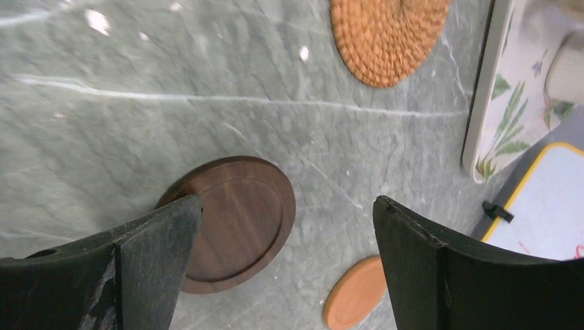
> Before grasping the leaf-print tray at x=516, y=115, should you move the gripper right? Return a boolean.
True
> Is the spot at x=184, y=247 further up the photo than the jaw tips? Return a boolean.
False
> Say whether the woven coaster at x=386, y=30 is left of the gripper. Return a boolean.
False
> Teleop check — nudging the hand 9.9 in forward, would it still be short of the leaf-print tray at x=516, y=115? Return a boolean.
False
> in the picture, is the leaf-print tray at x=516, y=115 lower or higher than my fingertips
Higher
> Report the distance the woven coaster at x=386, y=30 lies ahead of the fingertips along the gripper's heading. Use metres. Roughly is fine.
~0.10 m
